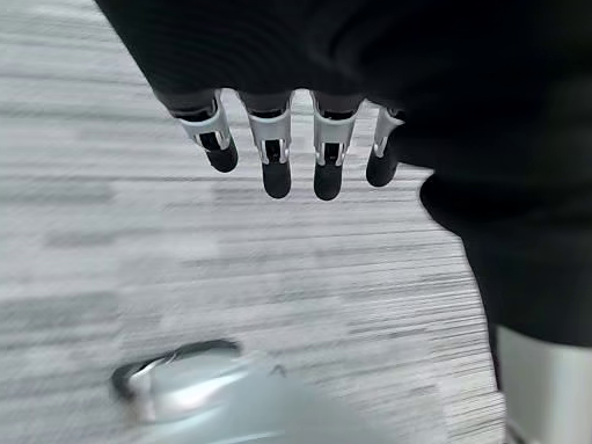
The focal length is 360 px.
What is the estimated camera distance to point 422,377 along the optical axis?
1.964 ft

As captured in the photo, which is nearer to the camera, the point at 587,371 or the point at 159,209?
the point at 587,371

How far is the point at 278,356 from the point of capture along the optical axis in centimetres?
53.9

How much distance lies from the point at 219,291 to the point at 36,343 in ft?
0.775

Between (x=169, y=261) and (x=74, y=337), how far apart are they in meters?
0.153

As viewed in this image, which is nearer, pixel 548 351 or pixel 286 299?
pixel 548 351

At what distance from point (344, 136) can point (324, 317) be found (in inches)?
18.16

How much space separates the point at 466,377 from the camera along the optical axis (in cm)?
62.6

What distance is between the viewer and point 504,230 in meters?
0.055

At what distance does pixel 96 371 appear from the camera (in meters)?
0.492

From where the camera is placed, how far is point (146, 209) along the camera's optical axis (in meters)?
0.543

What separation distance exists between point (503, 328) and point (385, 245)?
57.7 centimetres

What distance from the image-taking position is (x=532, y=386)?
2.54 inches

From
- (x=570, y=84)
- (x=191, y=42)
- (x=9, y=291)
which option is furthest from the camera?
(x=9, y=291)

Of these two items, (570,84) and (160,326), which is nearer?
(570,84)

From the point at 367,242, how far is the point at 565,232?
57.7 centimetres

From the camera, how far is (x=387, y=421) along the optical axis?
1.848ft

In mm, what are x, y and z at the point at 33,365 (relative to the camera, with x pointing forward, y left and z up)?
(474, 335, -184)

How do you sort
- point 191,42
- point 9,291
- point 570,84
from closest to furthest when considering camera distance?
point 570,84 < point 191,42 < point 9,291

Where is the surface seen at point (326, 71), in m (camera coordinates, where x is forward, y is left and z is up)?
(0.077, -0.006, 0.032)

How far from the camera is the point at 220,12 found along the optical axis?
64mm

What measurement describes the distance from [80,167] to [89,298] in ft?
0.619

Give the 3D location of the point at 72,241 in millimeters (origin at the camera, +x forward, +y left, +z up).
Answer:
(518, 310, -28)
